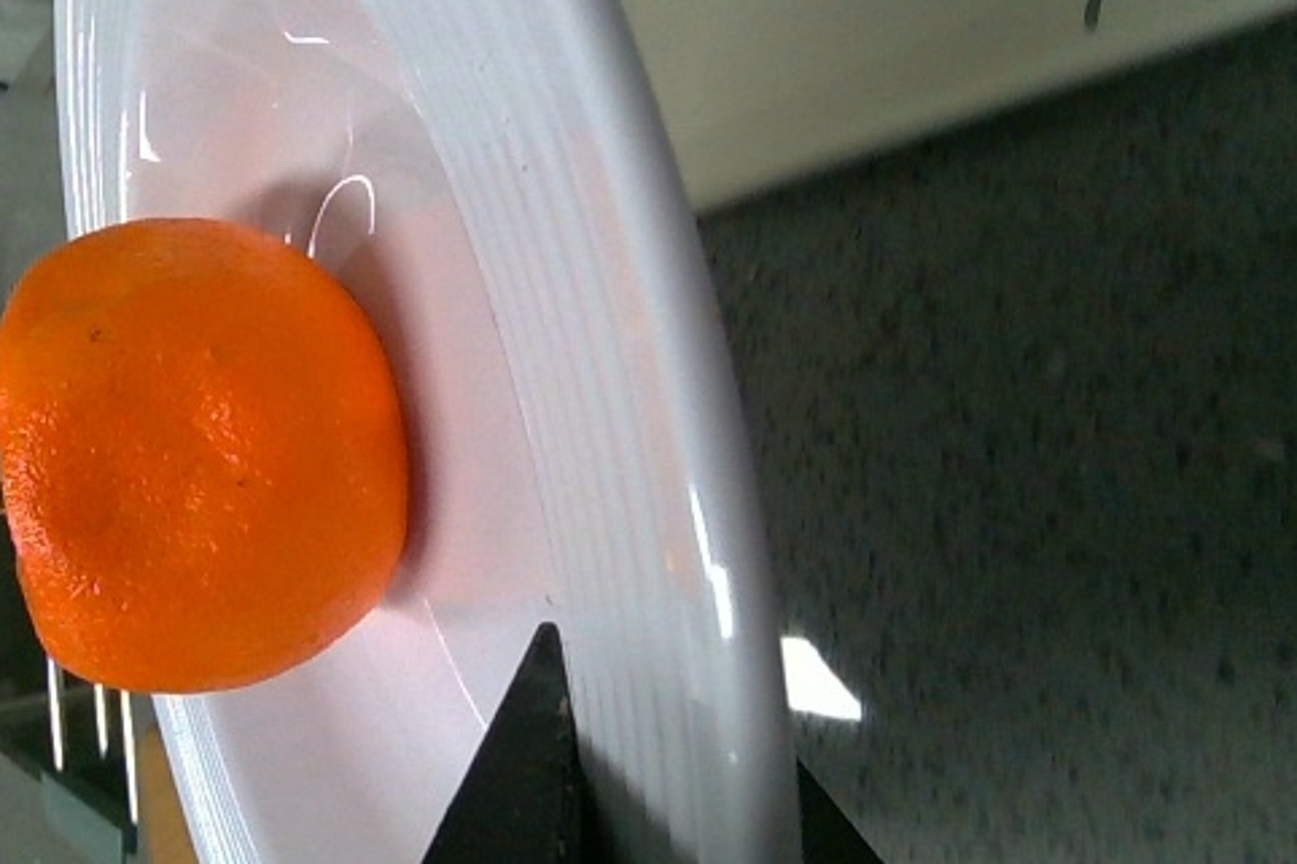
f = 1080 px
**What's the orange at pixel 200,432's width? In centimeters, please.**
5.6 centimeters.

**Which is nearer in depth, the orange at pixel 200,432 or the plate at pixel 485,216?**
The plate.

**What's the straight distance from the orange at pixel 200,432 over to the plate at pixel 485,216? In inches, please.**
3.0 inches.

